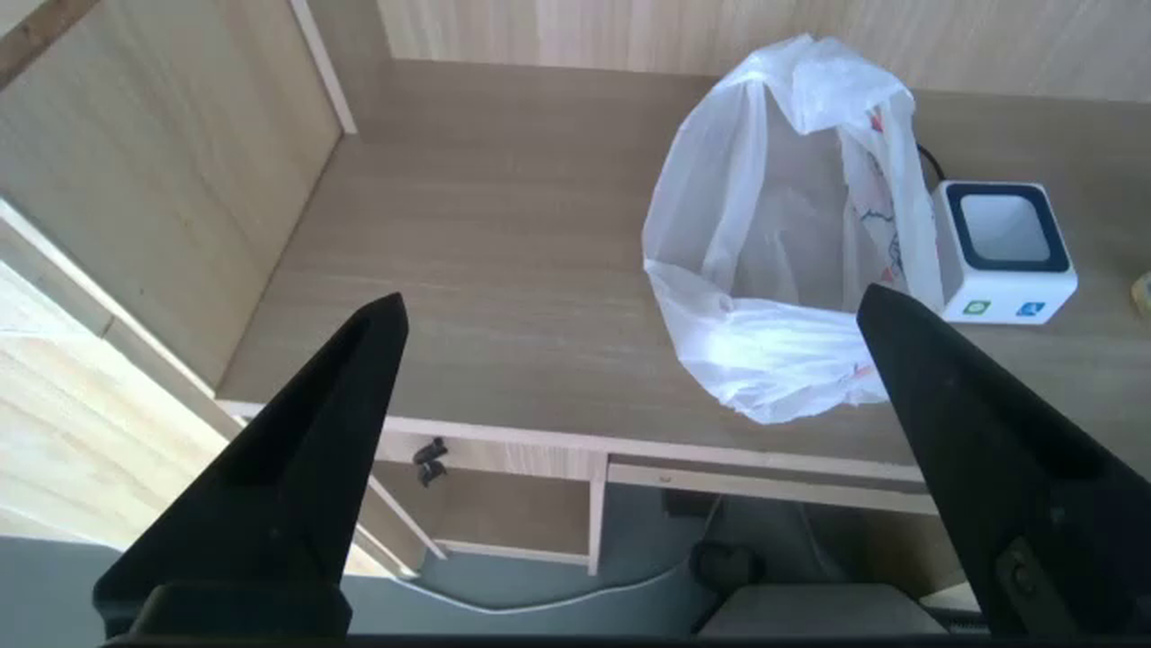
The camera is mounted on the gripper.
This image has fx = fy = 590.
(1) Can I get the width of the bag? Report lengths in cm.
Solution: roughly 22.5 centimeters
